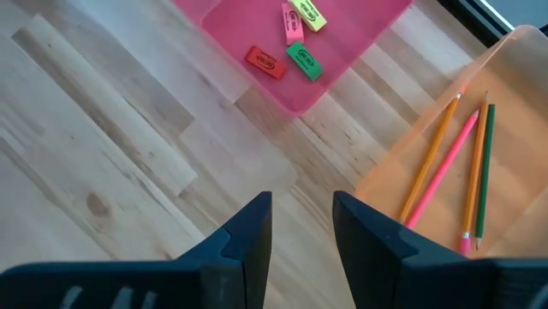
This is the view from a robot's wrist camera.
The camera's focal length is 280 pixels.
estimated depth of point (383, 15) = 34.4 centimetres.
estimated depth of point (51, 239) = 31.6 centimetres.
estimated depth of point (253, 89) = 33.5 centimetres.
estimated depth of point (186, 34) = 33.7 centimetres.
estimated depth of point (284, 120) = 33.4 centimetres.
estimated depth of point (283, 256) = 32.3 centimetres.
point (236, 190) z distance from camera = 32.6 centimetres.
